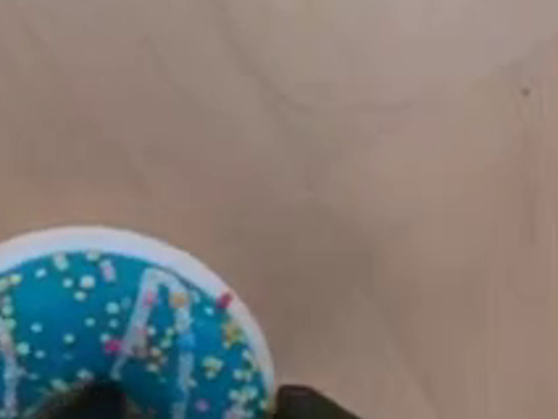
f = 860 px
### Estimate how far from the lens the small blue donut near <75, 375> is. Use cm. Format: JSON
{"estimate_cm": 9.5}

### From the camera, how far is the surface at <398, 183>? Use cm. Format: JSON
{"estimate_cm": 11.8}

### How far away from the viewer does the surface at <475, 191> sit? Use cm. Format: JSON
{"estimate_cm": 12.1}

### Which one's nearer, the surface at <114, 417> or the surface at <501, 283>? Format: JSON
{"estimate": "surface at <114, 417>"}

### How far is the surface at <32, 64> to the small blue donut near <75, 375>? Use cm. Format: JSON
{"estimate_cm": 3.9}

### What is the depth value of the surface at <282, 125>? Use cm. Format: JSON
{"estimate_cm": 11.3}

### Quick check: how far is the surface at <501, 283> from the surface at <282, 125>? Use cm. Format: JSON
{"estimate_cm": 3.8}

